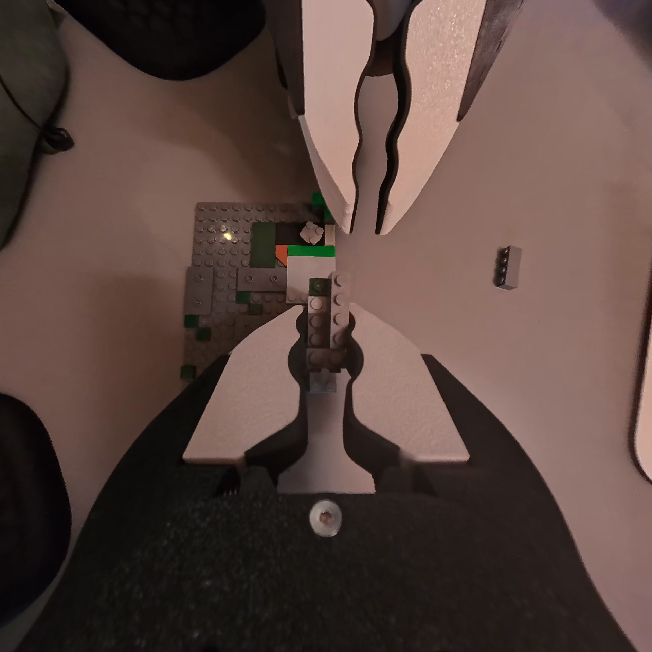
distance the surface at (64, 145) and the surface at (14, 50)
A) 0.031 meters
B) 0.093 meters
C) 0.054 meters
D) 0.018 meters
C)
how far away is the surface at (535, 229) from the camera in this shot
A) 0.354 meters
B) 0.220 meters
B)
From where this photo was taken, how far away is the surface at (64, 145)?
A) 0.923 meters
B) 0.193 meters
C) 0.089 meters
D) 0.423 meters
B)
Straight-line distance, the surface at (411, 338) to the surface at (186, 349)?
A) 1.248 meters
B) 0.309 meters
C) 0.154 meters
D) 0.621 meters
C)
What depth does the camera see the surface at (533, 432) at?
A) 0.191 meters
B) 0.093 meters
A)
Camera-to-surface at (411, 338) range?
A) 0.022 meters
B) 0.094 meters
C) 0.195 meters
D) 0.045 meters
C)
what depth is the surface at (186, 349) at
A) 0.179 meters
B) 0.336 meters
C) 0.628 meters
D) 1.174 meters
A)
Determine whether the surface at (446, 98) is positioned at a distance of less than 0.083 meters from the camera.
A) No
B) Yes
A)
